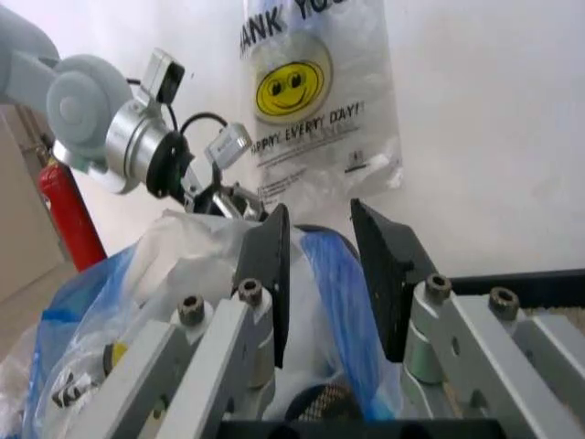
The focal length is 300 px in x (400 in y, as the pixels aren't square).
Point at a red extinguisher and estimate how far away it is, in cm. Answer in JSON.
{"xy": [69, 214], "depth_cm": 91.1}
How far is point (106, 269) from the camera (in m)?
0.30
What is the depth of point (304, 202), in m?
0.56
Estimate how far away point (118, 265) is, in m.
0.29
